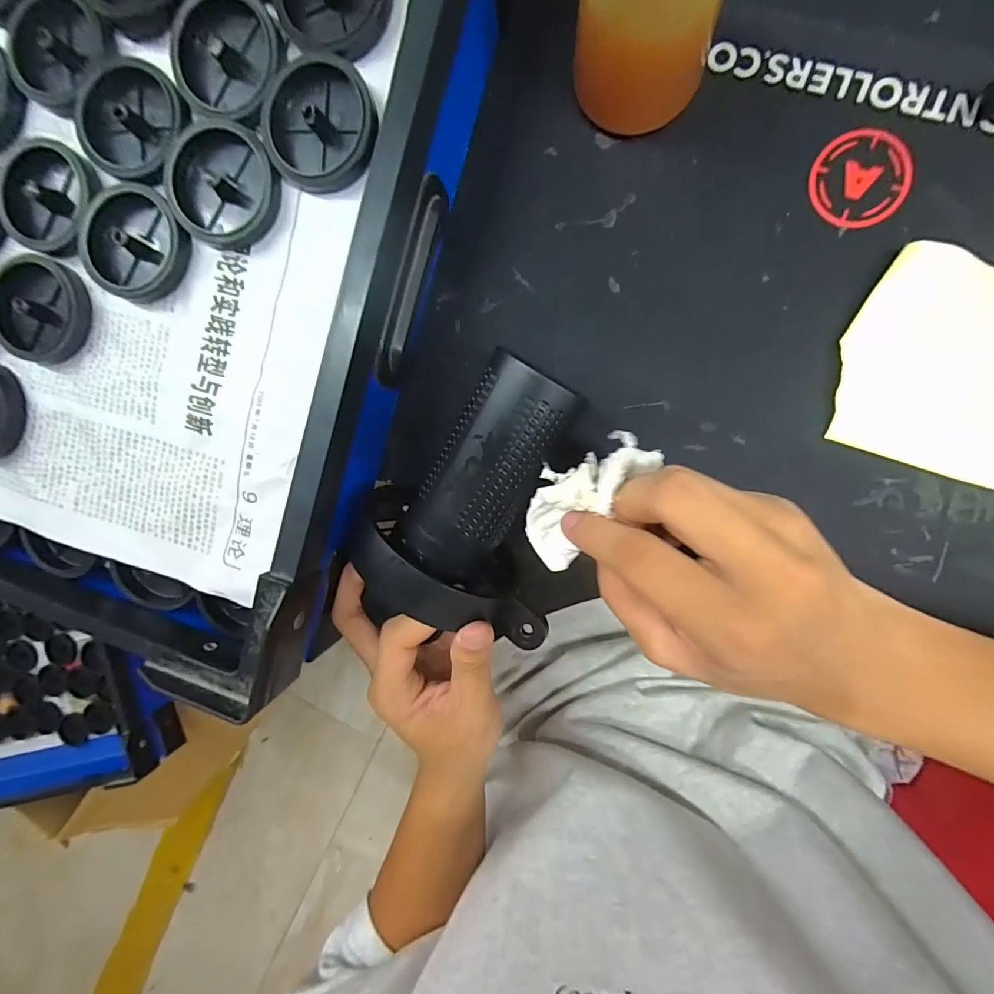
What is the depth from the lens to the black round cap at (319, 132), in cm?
21.2
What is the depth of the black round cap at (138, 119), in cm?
22.4
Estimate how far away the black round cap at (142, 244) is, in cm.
22.9
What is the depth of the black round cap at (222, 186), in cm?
22.1
